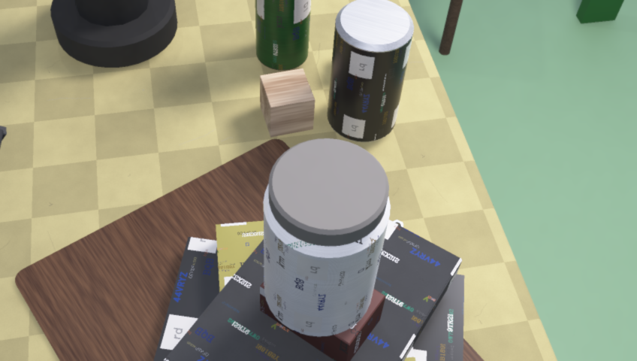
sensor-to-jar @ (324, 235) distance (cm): 40.1
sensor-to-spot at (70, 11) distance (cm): 75.6
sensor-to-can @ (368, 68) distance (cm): 63.9
